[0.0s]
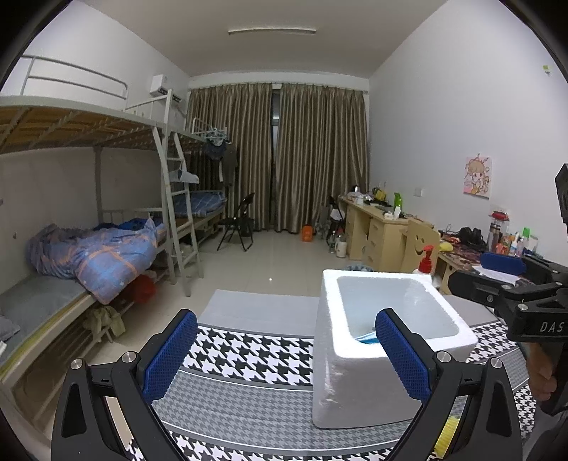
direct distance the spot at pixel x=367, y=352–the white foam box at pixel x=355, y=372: 2.3 cm
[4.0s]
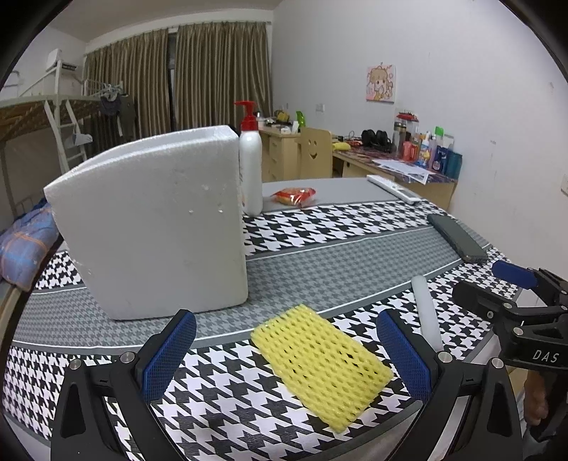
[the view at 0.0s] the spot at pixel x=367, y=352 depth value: 16.3 cm
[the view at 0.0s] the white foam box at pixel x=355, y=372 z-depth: 16.5 cm
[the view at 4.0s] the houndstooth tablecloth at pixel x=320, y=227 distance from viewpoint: 35.1 cm
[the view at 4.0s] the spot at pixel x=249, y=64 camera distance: 262.3 cm
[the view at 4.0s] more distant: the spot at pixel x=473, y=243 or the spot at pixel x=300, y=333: The spot at pixel x=473, y=243
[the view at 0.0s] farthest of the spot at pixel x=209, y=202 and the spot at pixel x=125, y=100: The spot at pixel x=209, y=202
